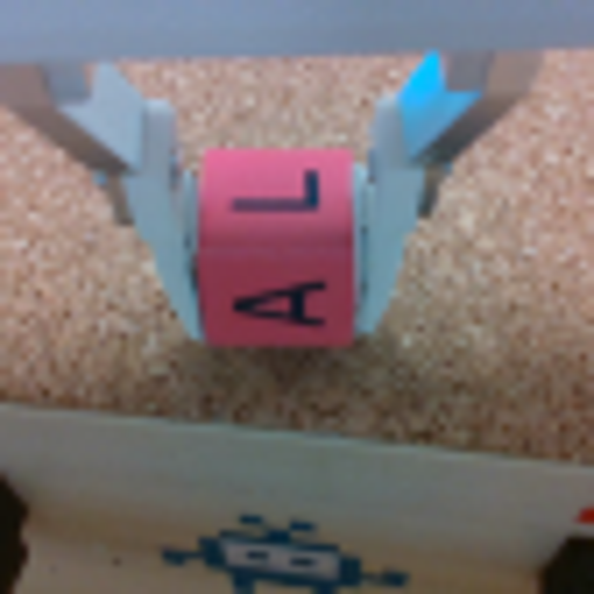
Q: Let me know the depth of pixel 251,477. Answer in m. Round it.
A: Its depth is about 0.21 metres.
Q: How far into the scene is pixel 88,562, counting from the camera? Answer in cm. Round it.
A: Close to 30 centimetres.
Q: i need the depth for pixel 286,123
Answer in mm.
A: The depth is 252 millimetres.
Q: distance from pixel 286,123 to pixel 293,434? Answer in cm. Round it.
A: approx 11 centimetres
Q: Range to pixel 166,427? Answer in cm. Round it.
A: Pixel 166,427 sits about 19 centimetres away.
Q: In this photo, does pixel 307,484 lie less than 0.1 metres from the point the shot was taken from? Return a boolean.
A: False
